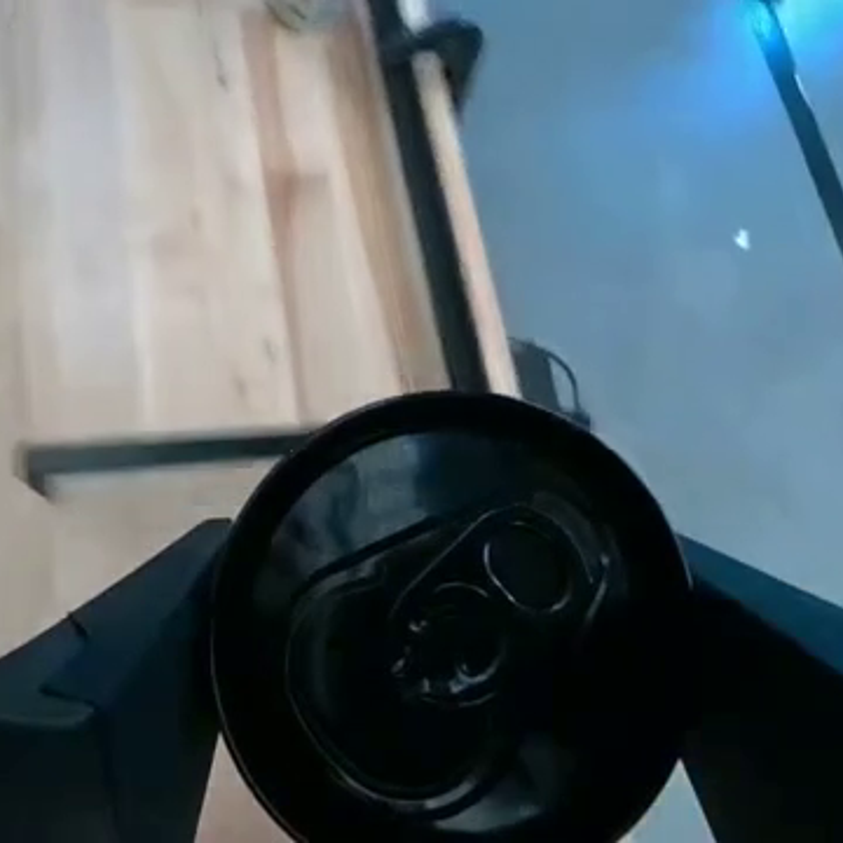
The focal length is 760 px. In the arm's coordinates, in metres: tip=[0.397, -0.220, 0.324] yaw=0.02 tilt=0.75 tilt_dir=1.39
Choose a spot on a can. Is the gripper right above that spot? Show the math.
Can: at (448, 614)
Going straight down, the gripper lands at: (453, 551)
Gap right in the picture ≈ -0.006 m
Gap up in the picture ≈ -0.012 m
Picture right, in the arm's axes = (cos(yaw), sin(yaw)) = (cos(0.02), sin(0.02)) = (1.000, 0.020)
Picture up, in the arm's axes = (-sin(yaw), cos(yaw)) = (-0.020, 1.000)
Move = gap right × picture right + gap up × picture up = -0.006 × (1.000, 0.020) + (-0.012) × (-0.020, 1.000) = (-0.006, -0.012) m
New position = tip + move = (0.397, -0.220) + (-0.006, -0.012) = (0.391, -0.232) m
Distance to move = √((-0.006)² + (-0.012)²) = 0.013 m
Lined up (within 0.02 m)? 0.013 < 0.02, so yes
